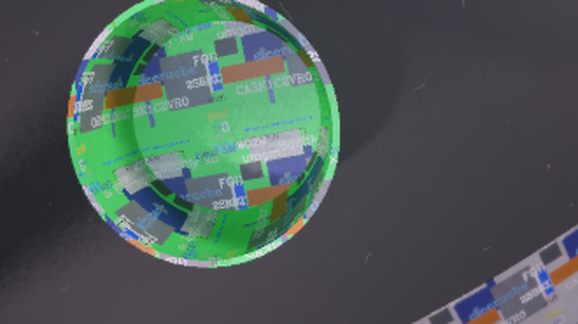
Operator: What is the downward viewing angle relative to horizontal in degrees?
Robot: 79
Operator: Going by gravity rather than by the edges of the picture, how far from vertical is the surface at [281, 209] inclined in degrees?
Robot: 7
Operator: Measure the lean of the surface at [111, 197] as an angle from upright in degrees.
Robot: 1
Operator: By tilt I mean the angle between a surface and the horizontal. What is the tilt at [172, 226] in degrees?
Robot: 86
